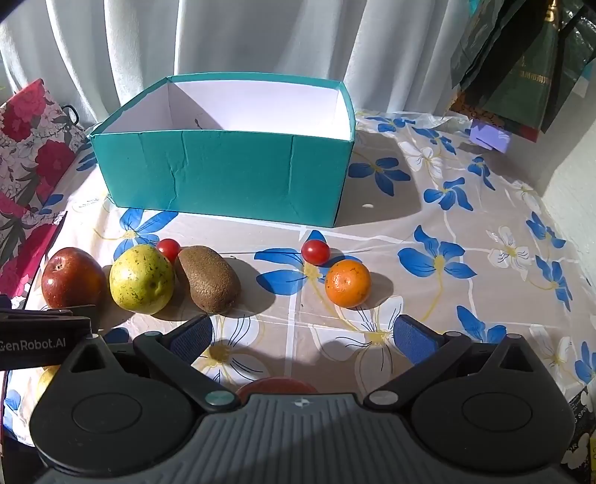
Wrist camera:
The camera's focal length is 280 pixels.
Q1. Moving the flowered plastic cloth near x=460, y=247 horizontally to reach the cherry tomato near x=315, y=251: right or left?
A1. Left

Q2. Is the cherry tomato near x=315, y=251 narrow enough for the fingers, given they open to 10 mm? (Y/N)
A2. N

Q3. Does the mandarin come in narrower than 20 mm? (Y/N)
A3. N

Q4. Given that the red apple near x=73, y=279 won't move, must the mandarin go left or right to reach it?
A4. Left

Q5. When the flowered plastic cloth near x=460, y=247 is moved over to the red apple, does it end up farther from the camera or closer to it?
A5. Closer

